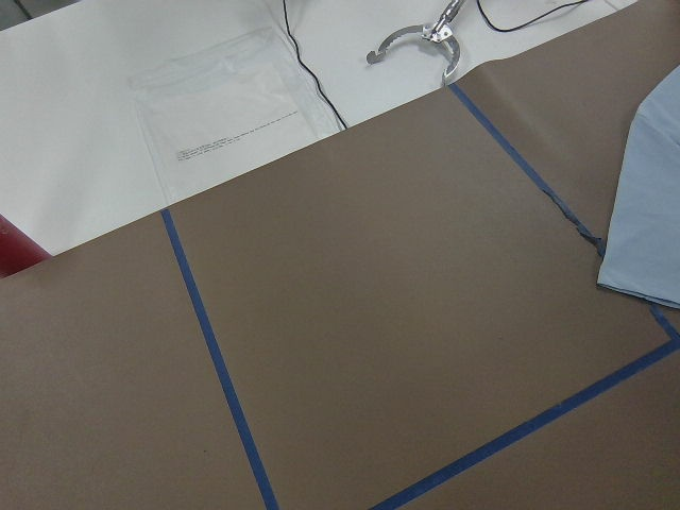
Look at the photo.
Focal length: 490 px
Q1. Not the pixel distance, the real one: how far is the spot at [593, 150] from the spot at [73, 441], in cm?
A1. 63.9 centimeters

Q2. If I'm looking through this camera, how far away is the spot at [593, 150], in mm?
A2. 579 millimeters

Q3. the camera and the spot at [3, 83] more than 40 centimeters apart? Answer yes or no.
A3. yes

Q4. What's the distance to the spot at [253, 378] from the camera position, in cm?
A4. 48.6 centimeters

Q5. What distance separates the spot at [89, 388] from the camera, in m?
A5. 0.498 meters

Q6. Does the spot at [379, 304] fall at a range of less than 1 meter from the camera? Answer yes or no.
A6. yes

